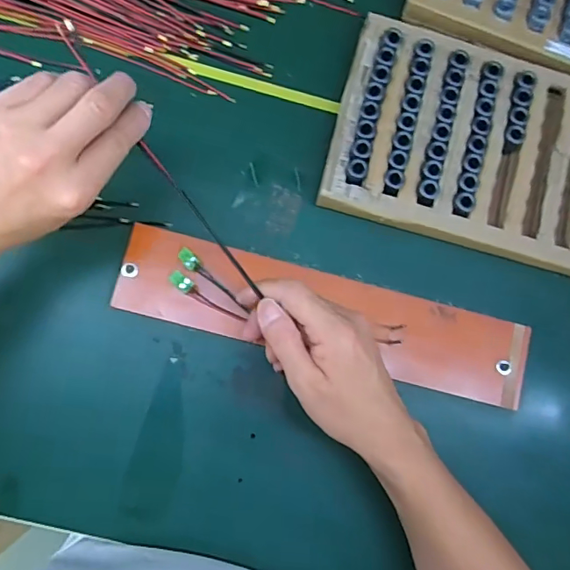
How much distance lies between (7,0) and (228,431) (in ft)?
1.366

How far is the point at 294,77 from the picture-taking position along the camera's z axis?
0.443 meters

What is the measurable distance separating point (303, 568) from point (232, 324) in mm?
196

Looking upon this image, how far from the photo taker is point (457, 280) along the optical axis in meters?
0.433

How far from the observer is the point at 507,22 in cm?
45.0

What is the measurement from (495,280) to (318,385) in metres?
0.209

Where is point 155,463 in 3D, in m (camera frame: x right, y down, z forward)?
(-0.102, 0.141, 0.390)

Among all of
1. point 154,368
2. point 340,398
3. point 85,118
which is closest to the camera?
point 85,118

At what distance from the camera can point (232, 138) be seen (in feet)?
1.438

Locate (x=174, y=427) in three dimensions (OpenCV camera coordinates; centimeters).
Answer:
(-8.9, 11.5, 39.8)

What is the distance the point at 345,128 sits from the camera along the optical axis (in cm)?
42.3

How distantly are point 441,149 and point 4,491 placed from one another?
441mm

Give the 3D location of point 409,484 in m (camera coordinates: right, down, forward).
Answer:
(0.085, 0.136, 0.338)

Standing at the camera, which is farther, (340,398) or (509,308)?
(509,308)

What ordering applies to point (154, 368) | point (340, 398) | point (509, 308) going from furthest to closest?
point (509, 308), point (154, 368), point (340, 398)

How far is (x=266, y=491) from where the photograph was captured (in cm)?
39.7

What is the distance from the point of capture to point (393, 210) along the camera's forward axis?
0.421 meters

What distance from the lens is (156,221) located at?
0.418 metres

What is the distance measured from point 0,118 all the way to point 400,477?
33.7cm

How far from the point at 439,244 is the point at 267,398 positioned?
0.647ft

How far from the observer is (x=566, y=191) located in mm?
443

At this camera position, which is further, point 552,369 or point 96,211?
point 552,369
